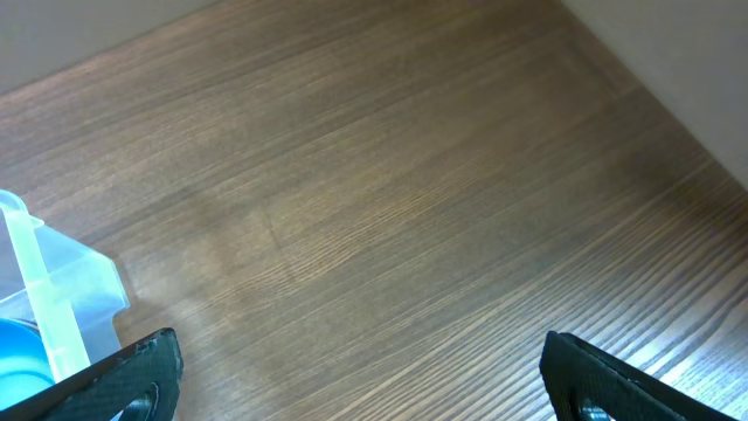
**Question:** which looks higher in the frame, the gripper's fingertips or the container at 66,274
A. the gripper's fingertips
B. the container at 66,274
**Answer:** B.

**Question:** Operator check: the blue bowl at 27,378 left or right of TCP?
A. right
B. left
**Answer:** B.

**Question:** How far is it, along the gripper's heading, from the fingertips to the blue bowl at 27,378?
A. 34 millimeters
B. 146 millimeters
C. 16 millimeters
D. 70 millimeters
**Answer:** B.

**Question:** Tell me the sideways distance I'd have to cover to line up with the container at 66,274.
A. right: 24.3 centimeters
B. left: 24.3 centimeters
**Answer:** B.

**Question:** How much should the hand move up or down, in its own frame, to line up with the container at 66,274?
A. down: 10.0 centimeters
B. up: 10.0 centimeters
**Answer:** A.

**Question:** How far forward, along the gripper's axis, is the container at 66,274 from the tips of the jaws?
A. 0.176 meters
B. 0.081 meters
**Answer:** A.

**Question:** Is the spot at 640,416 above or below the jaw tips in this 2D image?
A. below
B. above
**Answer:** A.

